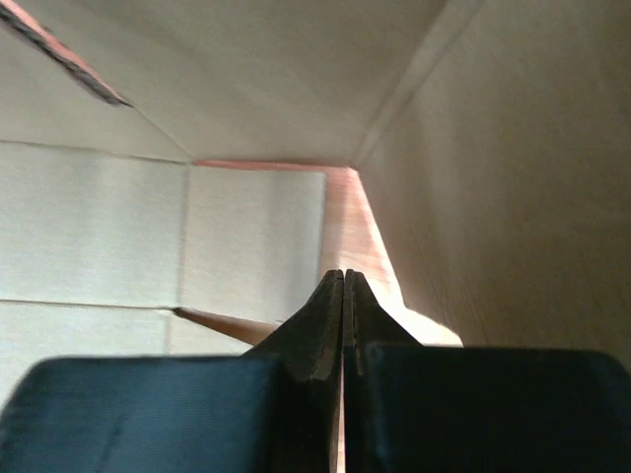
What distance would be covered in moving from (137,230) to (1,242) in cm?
5.2

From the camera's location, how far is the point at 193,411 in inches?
1.27

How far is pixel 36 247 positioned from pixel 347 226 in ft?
0.410

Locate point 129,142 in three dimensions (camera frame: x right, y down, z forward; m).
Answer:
(-0.071, -0.036, 0.168)

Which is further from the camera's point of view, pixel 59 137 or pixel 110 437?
pixel 59 137

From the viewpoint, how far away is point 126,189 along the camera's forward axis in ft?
0.581

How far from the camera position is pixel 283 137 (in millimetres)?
151

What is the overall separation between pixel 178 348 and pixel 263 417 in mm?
155

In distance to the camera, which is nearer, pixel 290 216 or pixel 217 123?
pixel 217 123

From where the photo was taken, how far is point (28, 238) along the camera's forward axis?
6.85 inches

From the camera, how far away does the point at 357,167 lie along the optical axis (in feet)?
0.582

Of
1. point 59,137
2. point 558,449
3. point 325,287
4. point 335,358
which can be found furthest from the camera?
point 59,137

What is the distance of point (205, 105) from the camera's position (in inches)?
5.25

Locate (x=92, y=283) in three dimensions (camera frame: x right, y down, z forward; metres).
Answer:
(-0.089, 0.019, 0.175)

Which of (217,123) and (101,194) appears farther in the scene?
(101,194)

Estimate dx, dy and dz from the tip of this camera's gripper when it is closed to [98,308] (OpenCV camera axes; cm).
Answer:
(-9.0, 1.2, 2.5)

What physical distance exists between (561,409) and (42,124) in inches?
7.30

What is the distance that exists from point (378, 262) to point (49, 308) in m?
0.133

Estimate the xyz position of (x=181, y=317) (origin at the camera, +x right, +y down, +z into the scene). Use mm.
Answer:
(-54, 33, 176)

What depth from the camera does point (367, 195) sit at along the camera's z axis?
179mm

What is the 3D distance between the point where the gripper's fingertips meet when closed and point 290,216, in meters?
0.042

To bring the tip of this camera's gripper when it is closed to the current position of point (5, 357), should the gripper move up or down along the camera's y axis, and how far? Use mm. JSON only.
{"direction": "down", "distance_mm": 30}

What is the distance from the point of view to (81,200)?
17.6 centimetres

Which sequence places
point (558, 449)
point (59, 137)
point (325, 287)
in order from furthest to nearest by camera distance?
point (59, 137), point (325, 287), point (558, 449)

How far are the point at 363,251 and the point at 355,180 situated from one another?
3.1 cm

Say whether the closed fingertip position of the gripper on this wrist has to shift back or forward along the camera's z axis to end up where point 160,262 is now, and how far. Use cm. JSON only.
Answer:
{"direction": "forward", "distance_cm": 2.7}

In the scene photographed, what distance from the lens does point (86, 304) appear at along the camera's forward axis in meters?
0.174
